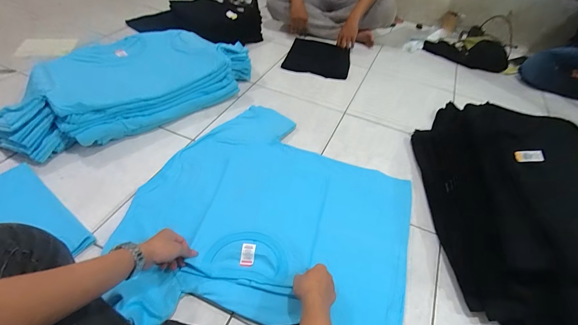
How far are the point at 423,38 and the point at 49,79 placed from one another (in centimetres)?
156.2

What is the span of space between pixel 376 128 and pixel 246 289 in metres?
0.705

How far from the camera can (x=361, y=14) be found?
4.413 ft

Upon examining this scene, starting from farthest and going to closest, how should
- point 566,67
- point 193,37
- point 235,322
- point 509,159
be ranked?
point 566,67 > point 193,37 > point 509,159 > point 235,322

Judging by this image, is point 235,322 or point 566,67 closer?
point 235,322

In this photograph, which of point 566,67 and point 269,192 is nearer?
point 269,192

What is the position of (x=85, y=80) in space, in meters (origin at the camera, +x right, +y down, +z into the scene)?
(-0.609, -0.244, 0.890)

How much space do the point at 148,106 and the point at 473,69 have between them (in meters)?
1.438

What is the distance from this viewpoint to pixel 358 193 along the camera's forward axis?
0.809 meters

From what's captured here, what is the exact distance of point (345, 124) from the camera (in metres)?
1.042

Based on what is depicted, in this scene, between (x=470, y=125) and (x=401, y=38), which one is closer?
(x=470, y=125)

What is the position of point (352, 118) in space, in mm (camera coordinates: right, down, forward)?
(241, -164, 1065)

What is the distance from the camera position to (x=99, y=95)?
83.8cm

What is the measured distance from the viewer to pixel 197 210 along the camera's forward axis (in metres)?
0.799

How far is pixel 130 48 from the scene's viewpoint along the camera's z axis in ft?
3.357

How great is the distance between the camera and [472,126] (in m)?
0.866

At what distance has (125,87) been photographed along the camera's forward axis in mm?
915

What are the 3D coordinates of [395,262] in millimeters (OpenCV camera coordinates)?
(257, 241, 661)

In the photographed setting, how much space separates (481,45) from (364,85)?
65.2 centimetres

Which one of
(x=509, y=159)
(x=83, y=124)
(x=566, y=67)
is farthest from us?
(x=566, y=67)

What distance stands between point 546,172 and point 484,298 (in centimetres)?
32.6

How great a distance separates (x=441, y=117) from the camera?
1.003 metres

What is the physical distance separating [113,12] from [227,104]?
3.280ft
